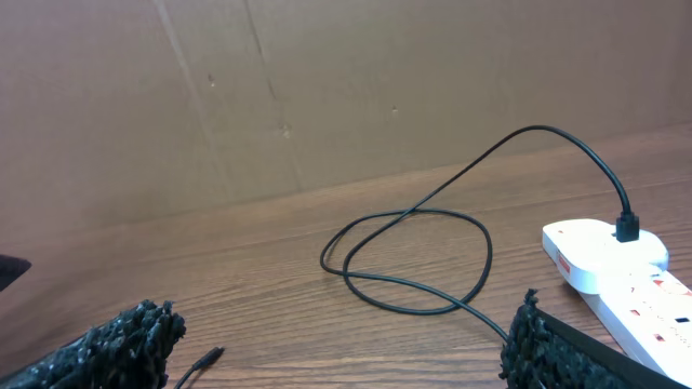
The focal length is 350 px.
Query: Can you tell how far pixel (x=447, y=84) is from the camera (centimetres)? A rough figure will do. Leave out the unit.
Result: 56
Query: Depth of pixel (x=572, y=99) from the viewer (centimetres)? A rough figure will do. Leave out the unit.
Result: 55
Query: Guess how far pixel (x=458, y=164) is from the lens. [centimetres] A rough figure will do. Leave out the unit.
Result: 61
Query: How far is pixel (x=18, y=149) from me, looking through this camera (centimetres)? A rough figure will do. Leave out the unit.
Result: 68
Query: need distance pixel (x=18, y=149) to pixel (x=347, y=241)
[centimetres] A rough figure will do. Leave out the unit.
Result: 69
Query: Between pixel (x=347, y=241) and pixel (x=124, y=119), which is at greater depth?
Result: pixel (x=124, y=119)
Query: Guess how far pixel (x=646, y=335) is from the lens. [centimetres] A rough figure will do. Leave out the unit.
Result: 24
Query: What is the Euclidean distance between pixel (x=447, y=84) and pixel (x=646, y=335) (centimetres)? A rough figure will do. Leave out the unit.
Result: 42
